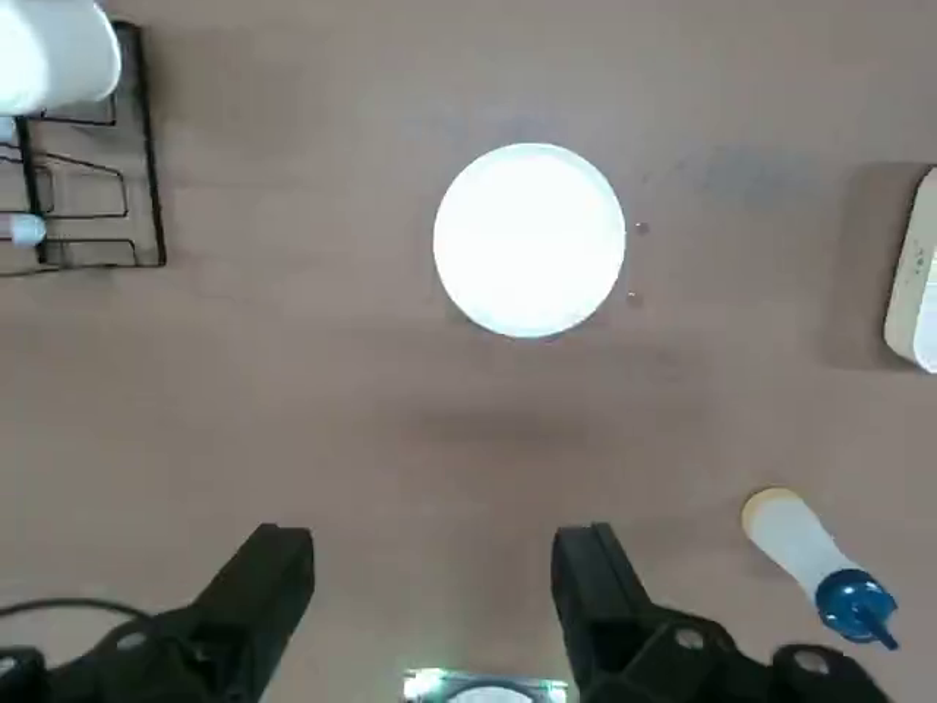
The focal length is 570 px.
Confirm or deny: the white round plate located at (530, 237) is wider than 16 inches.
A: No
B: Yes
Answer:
A
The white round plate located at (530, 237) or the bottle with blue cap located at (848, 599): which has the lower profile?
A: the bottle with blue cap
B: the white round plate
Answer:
B
